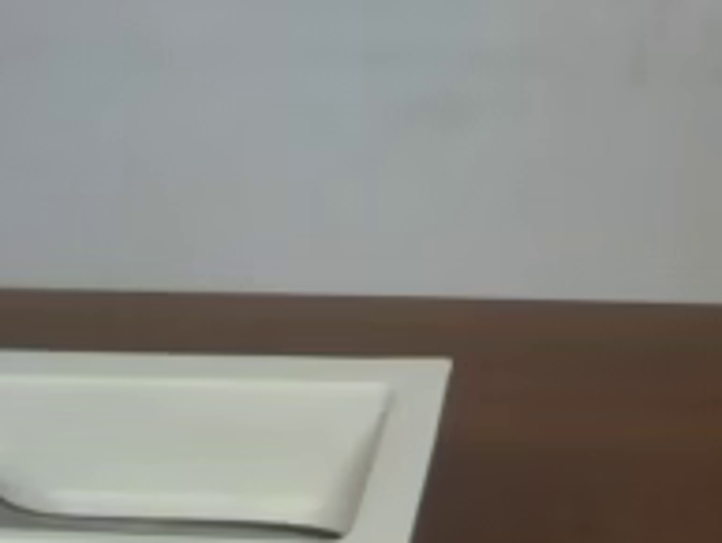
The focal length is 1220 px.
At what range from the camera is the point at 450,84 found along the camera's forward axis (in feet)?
1.949

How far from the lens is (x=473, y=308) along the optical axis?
0.611 m

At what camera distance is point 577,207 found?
1.977 feet

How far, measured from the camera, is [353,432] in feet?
1.437

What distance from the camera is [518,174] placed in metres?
0.603

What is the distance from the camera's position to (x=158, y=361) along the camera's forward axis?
459mm

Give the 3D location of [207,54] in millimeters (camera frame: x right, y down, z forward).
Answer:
(-70, -102, 612)

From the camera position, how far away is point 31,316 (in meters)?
0.636

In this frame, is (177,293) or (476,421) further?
(177,293)

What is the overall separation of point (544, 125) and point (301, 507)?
24.0 centimetres

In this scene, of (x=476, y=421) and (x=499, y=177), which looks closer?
(x=476, y=421)

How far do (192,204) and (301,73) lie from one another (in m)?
0.090

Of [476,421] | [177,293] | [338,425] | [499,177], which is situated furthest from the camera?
[177,293]

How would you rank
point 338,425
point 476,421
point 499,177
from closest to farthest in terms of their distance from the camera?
point 338,425
point 476,421
point 499,177

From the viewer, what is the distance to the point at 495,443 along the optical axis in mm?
489

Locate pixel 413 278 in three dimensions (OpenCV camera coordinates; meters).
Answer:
(0.029, 0.005, 0.633)

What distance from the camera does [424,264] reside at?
62.8cm

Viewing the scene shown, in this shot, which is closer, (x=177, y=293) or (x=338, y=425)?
(x=338, y=425)

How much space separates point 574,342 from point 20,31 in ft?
1.000

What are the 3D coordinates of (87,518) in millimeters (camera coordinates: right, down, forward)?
(-98, 90, 449)

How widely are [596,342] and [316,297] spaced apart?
152 mm

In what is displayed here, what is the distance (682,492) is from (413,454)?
0.118m

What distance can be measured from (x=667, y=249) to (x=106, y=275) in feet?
0.959
